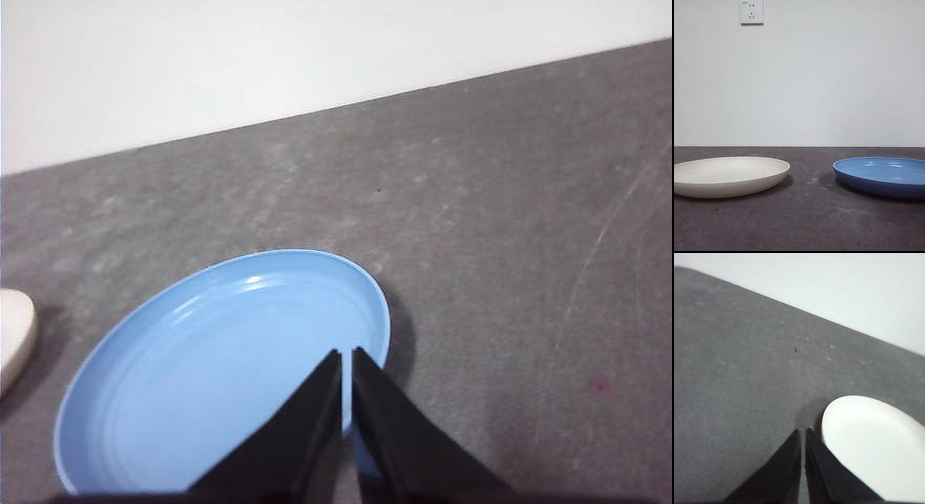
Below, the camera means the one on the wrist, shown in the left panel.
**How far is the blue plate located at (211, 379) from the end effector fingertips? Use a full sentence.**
The separation between the fingertips and the blue plate located at (211, 379) measures 7.9in.

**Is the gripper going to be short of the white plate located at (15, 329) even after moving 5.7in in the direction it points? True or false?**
True.

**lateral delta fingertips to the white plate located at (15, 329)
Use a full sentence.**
The off-center distance of the white plate located at (15, 329) from the gripper centerline is 10.4in left.

